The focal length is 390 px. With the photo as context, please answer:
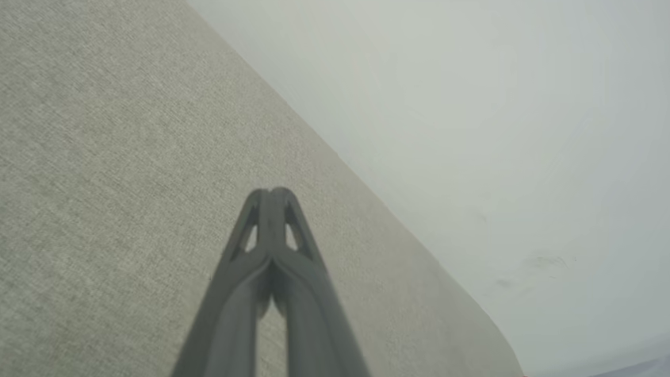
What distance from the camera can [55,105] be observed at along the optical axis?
186mm

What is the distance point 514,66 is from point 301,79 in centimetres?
32.9

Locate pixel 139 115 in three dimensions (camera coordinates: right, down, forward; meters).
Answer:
(-0.124, -0.047, 0.232)

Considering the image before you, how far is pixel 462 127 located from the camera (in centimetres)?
68.2

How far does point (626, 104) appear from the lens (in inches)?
25.95

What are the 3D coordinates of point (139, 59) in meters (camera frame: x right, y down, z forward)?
(-0.139, -0.092, 0.259)

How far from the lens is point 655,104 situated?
660mm

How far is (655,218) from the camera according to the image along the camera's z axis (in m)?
0.796

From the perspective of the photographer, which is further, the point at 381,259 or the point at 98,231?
the point at 381,259

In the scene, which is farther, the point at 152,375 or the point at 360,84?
the point at 360,84

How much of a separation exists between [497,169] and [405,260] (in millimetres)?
356

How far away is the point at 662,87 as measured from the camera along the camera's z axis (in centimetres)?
64.3

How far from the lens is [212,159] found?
0.268m

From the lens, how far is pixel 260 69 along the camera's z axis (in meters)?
0.617

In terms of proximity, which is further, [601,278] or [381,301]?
[601,278]

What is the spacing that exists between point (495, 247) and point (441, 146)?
28.0 centimetres

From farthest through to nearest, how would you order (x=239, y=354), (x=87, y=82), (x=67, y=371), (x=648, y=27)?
(x=648, y=27)
(x=87, y=82)
(x=67, y=371)
(x=239, y=354)

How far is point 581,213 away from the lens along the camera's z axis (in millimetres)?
791

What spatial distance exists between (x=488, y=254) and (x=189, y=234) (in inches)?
29.93

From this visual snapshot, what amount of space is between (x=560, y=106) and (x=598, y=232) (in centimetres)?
30.7

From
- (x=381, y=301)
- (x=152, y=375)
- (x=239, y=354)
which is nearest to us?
(x=239, y=354)

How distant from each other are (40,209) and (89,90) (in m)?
0.085

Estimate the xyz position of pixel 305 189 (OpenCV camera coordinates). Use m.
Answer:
(-0.027, 0.001, 0.355)
